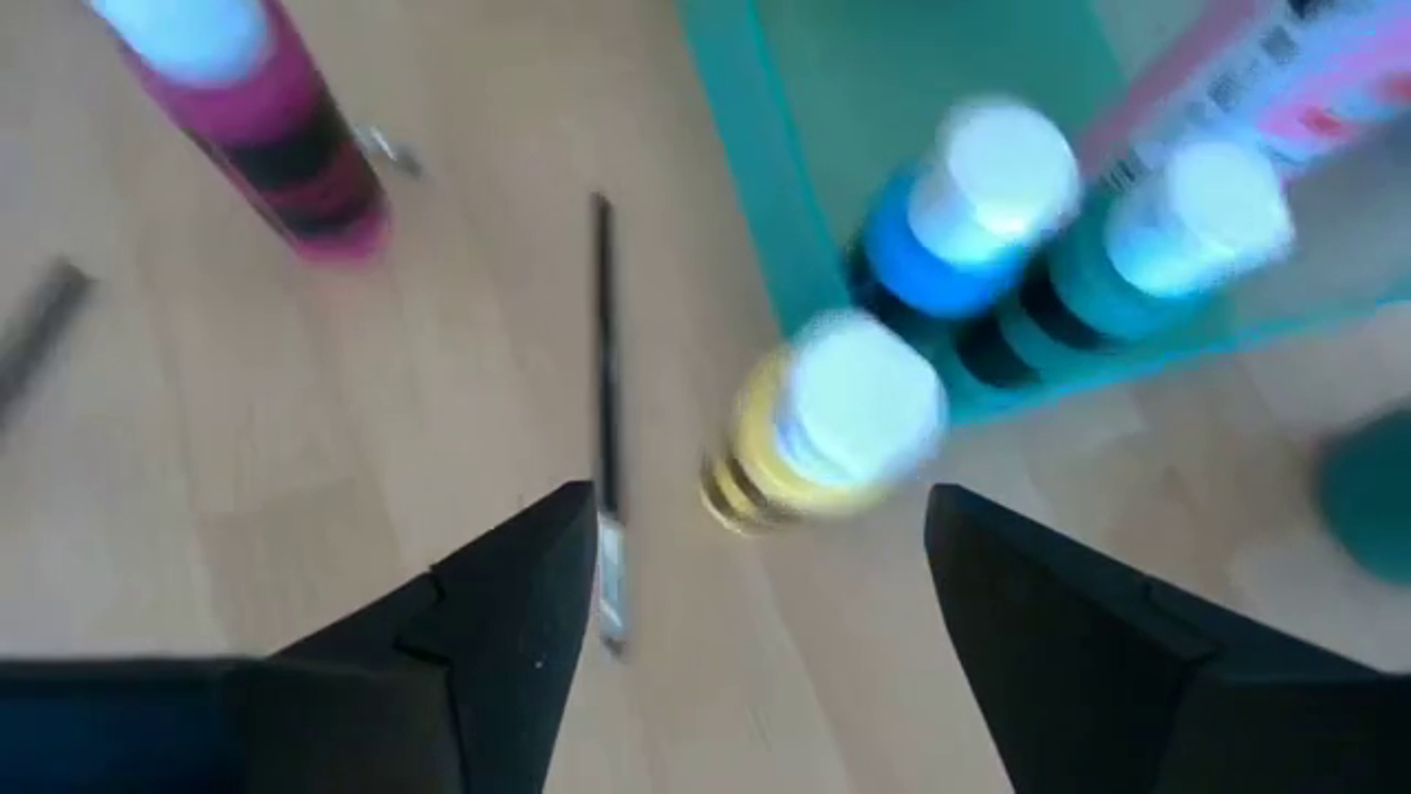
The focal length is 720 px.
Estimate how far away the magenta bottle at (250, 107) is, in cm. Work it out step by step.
Physical size ≈ 3.2 cm
Opposite edges: (201, 148), (312, 57)
Apparent size = √((312 - 201)² + (148 - 57)²) = 144 px
Depth = focal length × physical size / apparent size = 720 × 3.2 / 144 = 16.0 cm
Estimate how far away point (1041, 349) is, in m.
0.187
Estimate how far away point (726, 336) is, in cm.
22.8
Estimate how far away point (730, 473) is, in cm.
16.7
